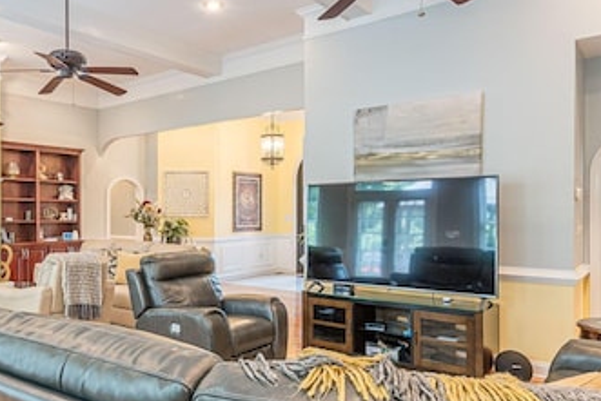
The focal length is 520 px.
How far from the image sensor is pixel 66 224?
7529 mm

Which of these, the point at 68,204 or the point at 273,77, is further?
the point at 68,204

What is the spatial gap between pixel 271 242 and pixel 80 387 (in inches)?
364

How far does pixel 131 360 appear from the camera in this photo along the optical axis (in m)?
1.11

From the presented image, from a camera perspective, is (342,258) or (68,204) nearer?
(342,258)

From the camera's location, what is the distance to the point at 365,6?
4.68 m

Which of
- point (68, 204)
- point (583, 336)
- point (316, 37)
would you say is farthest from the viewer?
point (68, 204)

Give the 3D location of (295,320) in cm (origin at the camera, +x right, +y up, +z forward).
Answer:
(-11, -142, 620)

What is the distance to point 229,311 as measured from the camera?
4.12 meters

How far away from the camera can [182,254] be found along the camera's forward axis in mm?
4162

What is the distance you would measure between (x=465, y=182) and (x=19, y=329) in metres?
3.38

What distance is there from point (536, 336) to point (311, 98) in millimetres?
2684

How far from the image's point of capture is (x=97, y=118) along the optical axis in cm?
798

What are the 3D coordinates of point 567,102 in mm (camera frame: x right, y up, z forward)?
(1800, 677, 4094)

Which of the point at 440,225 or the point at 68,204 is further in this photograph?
the point at 68,204

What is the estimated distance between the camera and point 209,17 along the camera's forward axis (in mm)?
5160

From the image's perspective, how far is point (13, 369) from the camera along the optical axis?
4.09ft

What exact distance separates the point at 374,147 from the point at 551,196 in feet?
4.40

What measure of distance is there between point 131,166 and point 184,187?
1.00 metres

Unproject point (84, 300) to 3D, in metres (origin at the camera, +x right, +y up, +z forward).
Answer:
(-1.88, -0.87, 4.22)

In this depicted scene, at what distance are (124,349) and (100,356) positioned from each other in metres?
0.06

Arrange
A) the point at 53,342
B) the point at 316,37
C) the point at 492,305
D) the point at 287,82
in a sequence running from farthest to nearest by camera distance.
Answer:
the point at 287,82, the point at 316,37, the point at 492,305, the point at 53,342

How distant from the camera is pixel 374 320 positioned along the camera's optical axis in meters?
4.42
